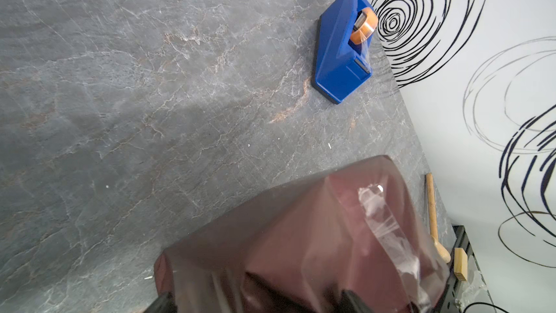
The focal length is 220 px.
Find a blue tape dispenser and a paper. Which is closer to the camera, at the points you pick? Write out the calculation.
Blue tape dispenser: pixel (340, 44), depth ≈ 31.0 cm
Paper: pixel (303, 234), depth ≈ 9.4 cm
Comparison: 9.4 < 31.0
Closer: paper
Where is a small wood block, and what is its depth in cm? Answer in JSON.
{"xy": [460, 263], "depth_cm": 47.6}
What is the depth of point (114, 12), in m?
0.195
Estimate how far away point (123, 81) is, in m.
0.187
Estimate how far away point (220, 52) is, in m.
0.252
